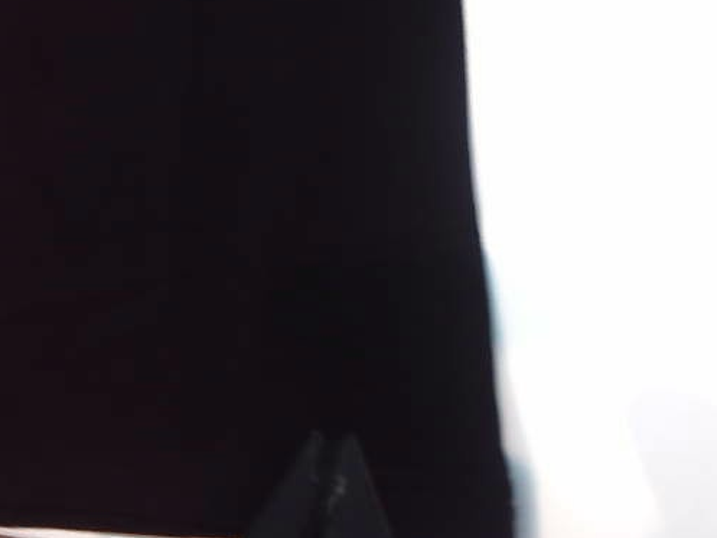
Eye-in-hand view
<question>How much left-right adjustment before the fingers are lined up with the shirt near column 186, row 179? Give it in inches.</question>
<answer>2.7 inches left, approximately.</answer>
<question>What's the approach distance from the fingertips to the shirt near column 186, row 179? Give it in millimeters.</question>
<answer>Roughly 143 millimeters ahead of the tips.</answer>
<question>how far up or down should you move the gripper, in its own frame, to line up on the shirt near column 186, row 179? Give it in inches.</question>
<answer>The gripper should go 1.3 inches down.</answer>
